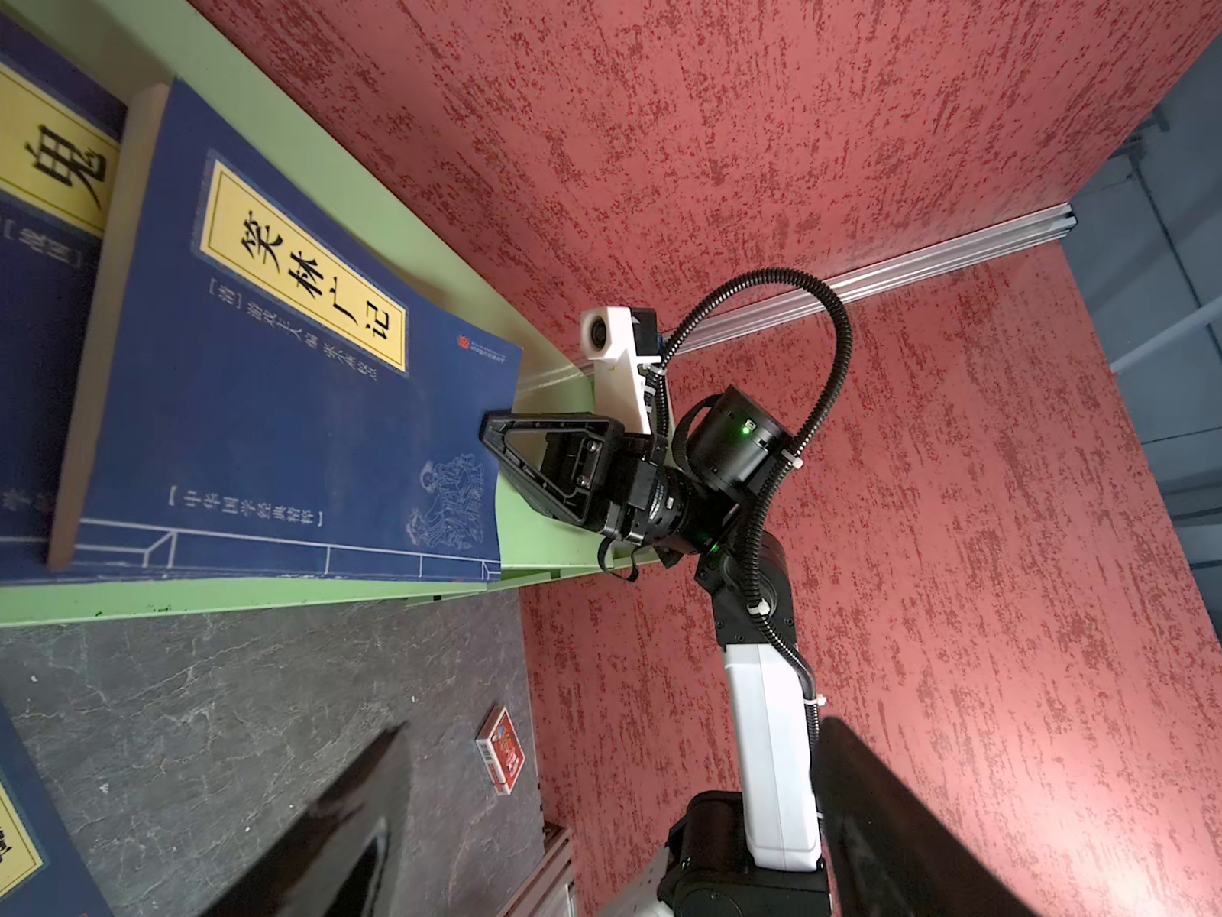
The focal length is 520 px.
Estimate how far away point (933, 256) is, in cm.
79.3
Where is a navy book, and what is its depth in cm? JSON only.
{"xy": [285, 396], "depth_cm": 17.2}
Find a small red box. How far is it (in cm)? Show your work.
Pixel: (499, 743)
Edge pixels: (488, 717), (513, 784)
Apparent size = √((513 − 488)² + (784 − 717)²) = 72 px
True size ≈ 9.7 cm
Distance = focal length × true size ÷ apparent size = 520 × 9.7 ÷ 72 = 70.1 cm
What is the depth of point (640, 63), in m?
0.422
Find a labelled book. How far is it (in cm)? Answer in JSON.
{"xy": [25, 297], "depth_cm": 12.1}
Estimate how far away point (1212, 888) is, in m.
0.614
